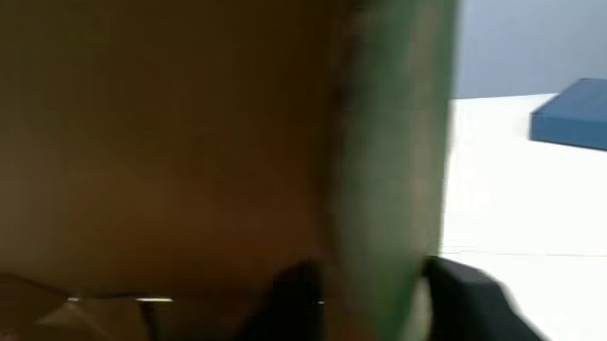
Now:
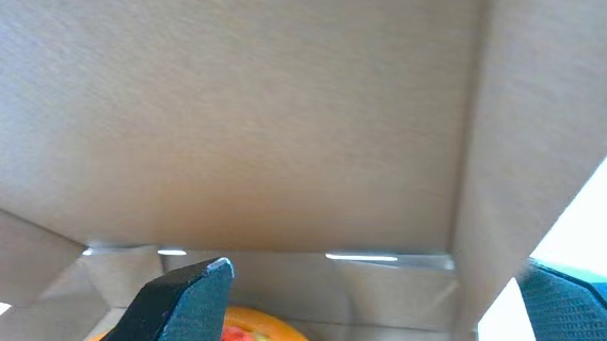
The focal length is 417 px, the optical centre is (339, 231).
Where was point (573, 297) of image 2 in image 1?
moved
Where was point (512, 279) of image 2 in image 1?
moved
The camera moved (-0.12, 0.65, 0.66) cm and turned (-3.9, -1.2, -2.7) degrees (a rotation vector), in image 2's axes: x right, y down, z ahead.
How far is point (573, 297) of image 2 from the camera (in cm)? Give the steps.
Match in image 1: it moved, so can't triangulate
Estimated depth ≈ 7.8 cm
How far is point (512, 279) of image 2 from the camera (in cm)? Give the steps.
Match in image 1: it moved, so can't triangulate
Estimated depth ≈ 9.6 cm
